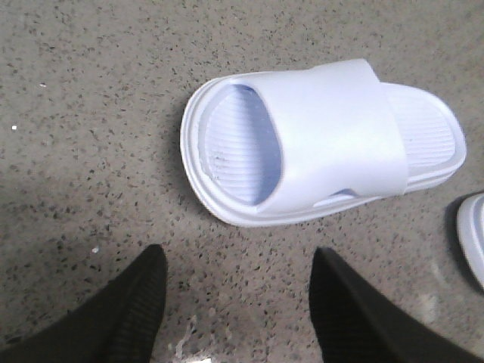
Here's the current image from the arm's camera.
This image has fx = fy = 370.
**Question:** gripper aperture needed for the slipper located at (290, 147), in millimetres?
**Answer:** The real width of the slipper located at (290, 147) is roughly 91 mm.

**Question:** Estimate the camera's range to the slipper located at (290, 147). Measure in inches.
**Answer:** The slipper located at (290, 147) sits 7.6 in from the camera.

